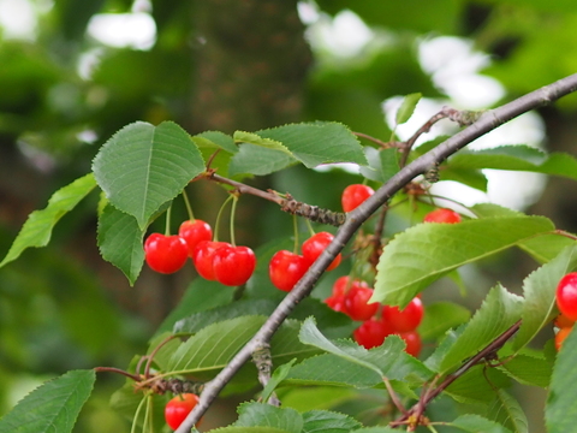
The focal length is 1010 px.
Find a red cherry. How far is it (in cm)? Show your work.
Location: (233, 265)
Opposite edges: (214, 272), (255, 257)
Apparent span = √((255 − 214)² + (272 − 257)²) = 44 px
Actual span ≈ 2.1 cm
Depth = focal length × actual span ÷ apparent span = 1010 × 2.1 ÷ 44 = 48.2 cm
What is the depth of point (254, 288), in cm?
55.5
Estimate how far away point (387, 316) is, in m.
0.54
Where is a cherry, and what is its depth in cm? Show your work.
Location: (165, 253)
Opposite edges: (144, 247), (186, 257)
Apparent span = √((186 − 144)² + (257 − 247)²) = 43 px
Actual span ≈ 2.1 cm
Depth = focal length × actual span ÷ apparent span = 1010 × 2.1 ÷ 43 = 49.3 cm
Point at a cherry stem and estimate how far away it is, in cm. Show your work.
Location: (232, 219)
Opposite edges: (232, 245), (233, 194)
Apparent span = √((233 − 232)² + (245 − 194)²) = 51 px
Actual span ≈ 2.5 cm
Depth = focal length × actual span ÷ apparent span = 1010 × 2.5 ÷ 51 = 49.5 cm
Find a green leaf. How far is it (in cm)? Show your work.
Location: (445, 253)
Opposite edges: (375, 282), (541, 217)
Apparent span = √((541 − 375)² + (282 − 217)²) = 178 px
Actual span ≈ 7.5 cm
Depth = focal length × actual span ÷ apparent span = 1010 × 7.5 ÷ 178 = 42.6 cm
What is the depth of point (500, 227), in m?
0.42
